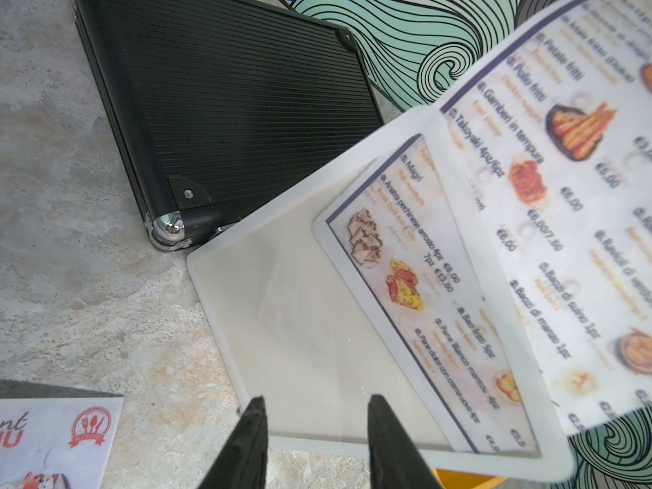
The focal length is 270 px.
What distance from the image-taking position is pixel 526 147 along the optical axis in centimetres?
11.9

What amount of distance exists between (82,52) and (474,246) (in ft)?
1.083

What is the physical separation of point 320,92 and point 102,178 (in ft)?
0.746

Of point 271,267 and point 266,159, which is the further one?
point 266,159

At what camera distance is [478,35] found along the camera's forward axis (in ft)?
1.477

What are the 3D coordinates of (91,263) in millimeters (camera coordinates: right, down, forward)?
(-176, 13, 199)

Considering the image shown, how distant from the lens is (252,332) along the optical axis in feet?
0.686

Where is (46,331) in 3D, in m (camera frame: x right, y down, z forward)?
(-0.188, 0.055, 0.177)

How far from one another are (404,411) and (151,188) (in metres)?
0.208

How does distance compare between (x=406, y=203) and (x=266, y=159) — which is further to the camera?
(x=266, y=159)

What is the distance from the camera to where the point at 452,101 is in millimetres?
128

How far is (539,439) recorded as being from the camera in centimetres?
12.2

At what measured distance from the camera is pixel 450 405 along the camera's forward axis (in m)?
0.140

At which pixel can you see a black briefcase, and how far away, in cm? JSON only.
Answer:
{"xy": [227, 106], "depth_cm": 23.5}

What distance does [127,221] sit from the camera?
220 millimetres

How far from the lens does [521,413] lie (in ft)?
0.409

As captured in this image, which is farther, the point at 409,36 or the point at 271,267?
the point at 409,36

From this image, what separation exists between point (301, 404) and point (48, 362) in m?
0.172
